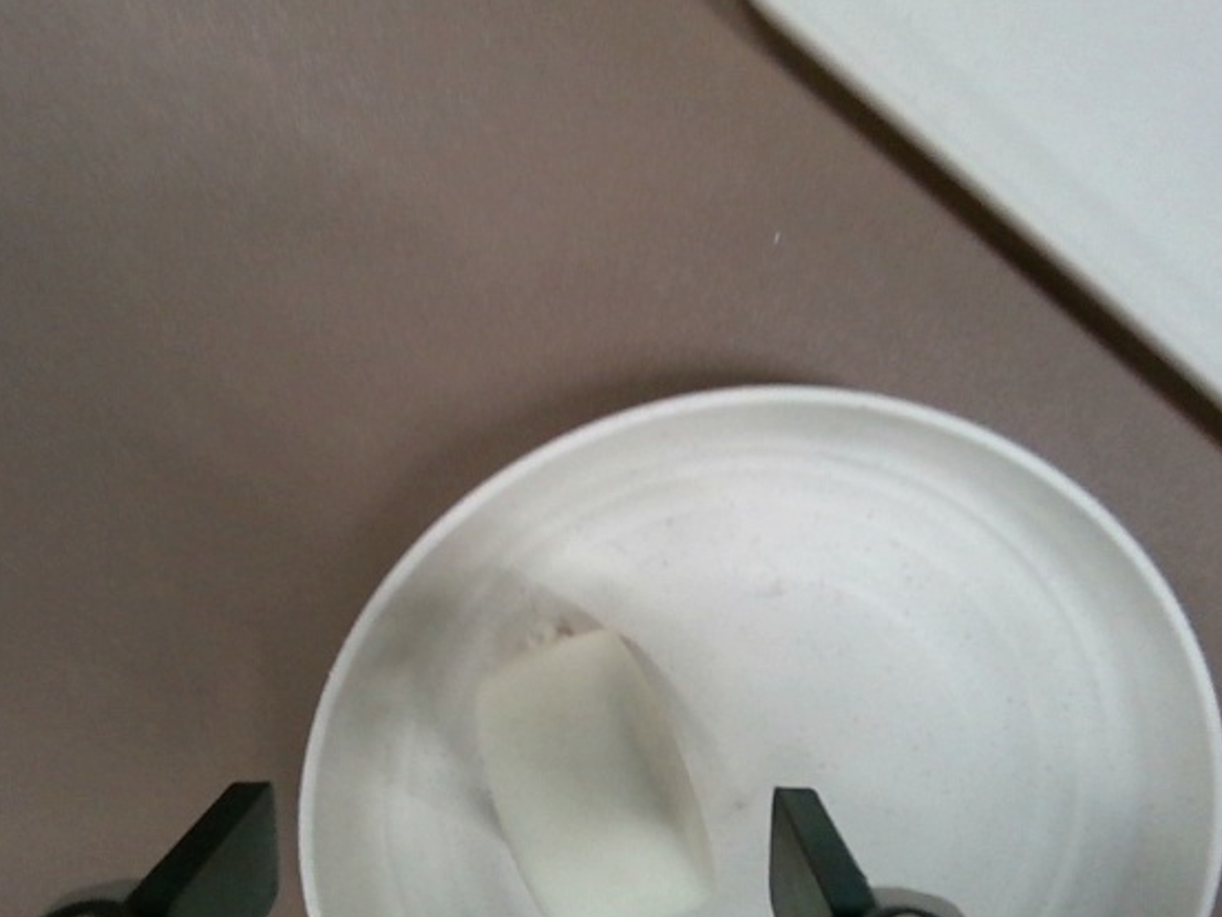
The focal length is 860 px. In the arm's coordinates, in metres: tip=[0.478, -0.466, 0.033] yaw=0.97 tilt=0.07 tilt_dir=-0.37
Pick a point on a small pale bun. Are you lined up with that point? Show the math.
Small pale bun: pixel (593, 785)
Going straight down, the gripper lands at: (523, 839)
Offset right in the image ≈ 0.014 m
Offset up in the image ≈ 0.011 m
Image right, in the arm's axes = (cos(yaw), sin(yaw)) = (cos(0.97), sin(0.97)) = (0.565, 0.825)
Image up, in the arm's axes = (-sin(yaw), cos(yaw)) = (-0.825, 0.565)
Move = offset right · image right + offset up · image up = 0.014 · (0.565, 0.825) + 0.011 · (-0.825, 0.565) = (-0.001, 0.018) m
Goal = tip + move = (0.478, -0.466) + (-0.001, 0.018) = (0.477, -0.448) m
Length of the move = √((-0.001)² + 0.018²) = 0.018 m
Lined up (within 0.02 m)? 0.018 < 0.02, so yes
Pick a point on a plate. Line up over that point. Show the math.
Plate: pixel (926, 639)
Going straight down, the gripper lands at: (523, 839)
Offset right in the image ≈ 0.092 m
Offset up in the image ≈ 0.027 m
Image right, in the arm's axes = (cos(yaw), sin(yaw)) = (cos(0.97), sin(0.97)) = (0.565, 0.825)
Image up, in the arm's axes = (-sin(yaw), cos(yaw)) = (-0.825, 0.565)
Move = offset right · image right + offset up · image up = 0.092 · (0.565, 0.825) + 0.027 · (-0.825, 0.565) = (0.030, 0.091) m
Goal = tip + move = (0.478, -0.466) + (0.030, 0.091) = (0.508, -0.375) m
Length of the move = √(0.030² + 0.091²) = 0.096 m
Lined up before the move (within 0.02 m)? 0.096 ≥ 0.02, so no
